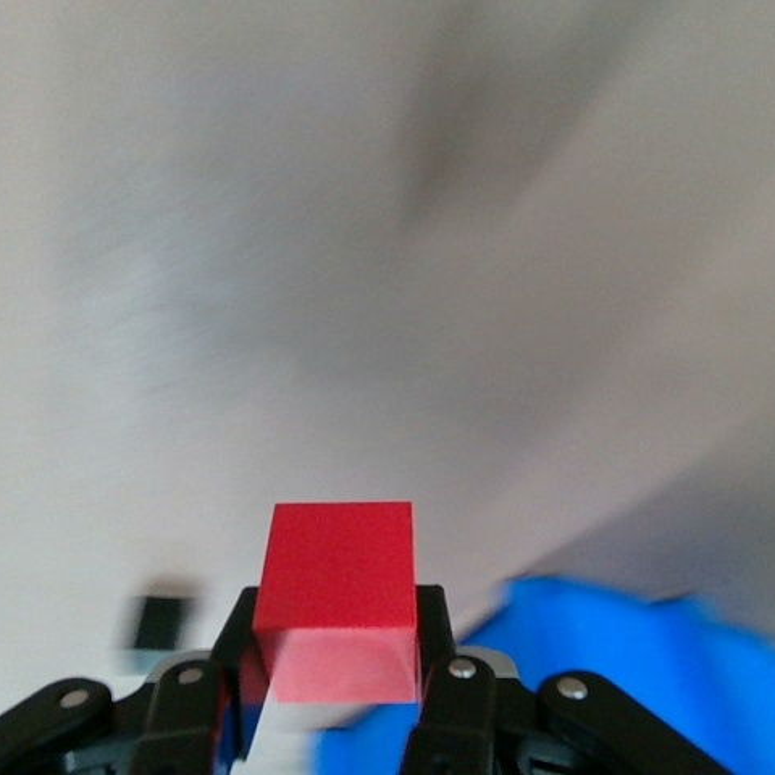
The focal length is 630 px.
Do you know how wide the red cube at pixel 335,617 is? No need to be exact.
35 millimetres, roughly.

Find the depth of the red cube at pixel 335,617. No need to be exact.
About 134 millimetres.

